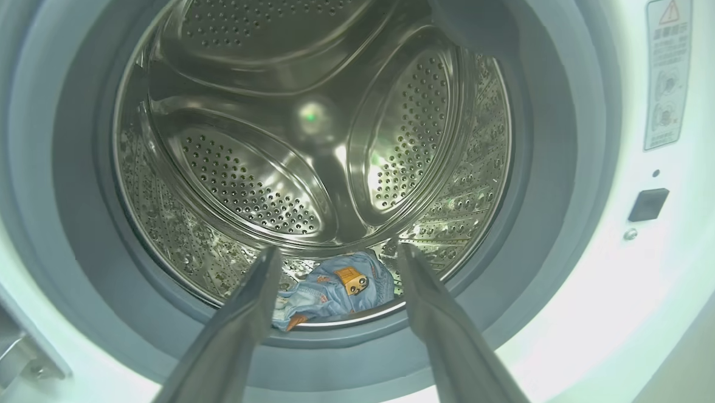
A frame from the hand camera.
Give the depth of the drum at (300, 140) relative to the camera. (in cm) 46.5 cm
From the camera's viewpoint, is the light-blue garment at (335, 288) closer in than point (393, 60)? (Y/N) Y
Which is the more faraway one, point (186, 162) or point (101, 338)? point (186, 162)
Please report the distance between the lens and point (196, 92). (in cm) 40.6 cm
